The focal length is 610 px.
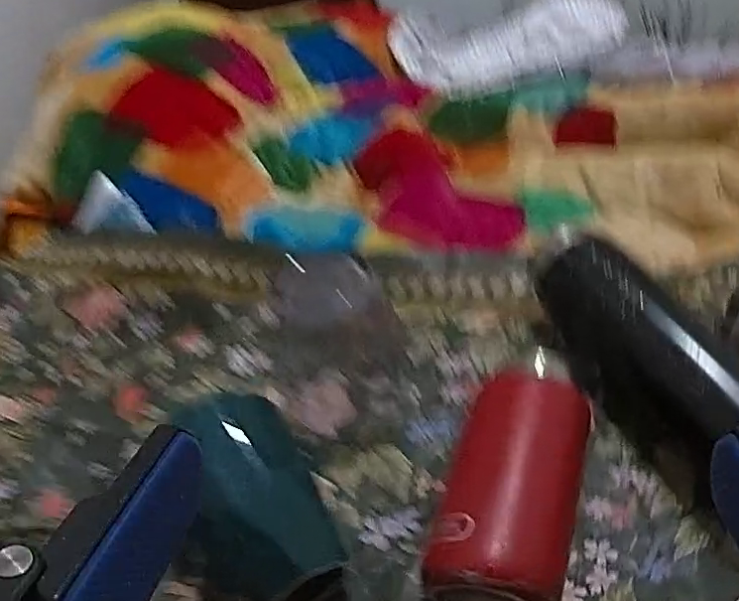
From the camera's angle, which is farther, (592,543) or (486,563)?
(592,543)

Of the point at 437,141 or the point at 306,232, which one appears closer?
the point at 306,232

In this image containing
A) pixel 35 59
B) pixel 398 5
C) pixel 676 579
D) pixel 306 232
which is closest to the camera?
pixel 676 579

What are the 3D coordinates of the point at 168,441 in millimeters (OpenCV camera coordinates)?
(-38, 27, 109)

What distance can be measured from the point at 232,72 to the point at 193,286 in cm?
38.8

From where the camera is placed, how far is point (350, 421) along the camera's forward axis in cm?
33.4

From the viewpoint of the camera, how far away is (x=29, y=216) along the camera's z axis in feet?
2.368

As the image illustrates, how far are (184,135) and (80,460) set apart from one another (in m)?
0.417

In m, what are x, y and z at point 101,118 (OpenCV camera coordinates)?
(-0.328, -0.209, 0.663)

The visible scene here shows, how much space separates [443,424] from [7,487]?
0.278m

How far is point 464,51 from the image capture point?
3.071 feet

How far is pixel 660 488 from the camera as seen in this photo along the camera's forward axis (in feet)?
0.905

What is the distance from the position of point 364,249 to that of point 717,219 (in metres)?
0.383

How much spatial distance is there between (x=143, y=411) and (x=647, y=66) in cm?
75.5

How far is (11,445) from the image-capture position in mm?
350

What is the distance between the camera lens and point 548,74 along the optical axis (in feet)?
2.626

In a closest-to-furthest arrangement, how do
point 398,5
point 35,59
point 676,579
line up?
point 676,579, point 35,59, point 398,5

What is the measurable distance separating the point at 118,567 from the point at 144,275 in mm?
497

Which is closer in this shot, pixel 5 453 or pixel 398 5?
pixel 5 453

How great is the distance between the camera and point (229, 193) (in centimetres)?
62.7

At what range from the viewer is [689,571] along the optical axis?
240 millimetres

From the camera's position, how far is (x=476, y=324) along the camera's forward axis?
38.0 centimetres

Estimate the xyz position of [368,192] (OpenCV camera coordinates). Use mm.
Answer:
(-2, -124, 697)
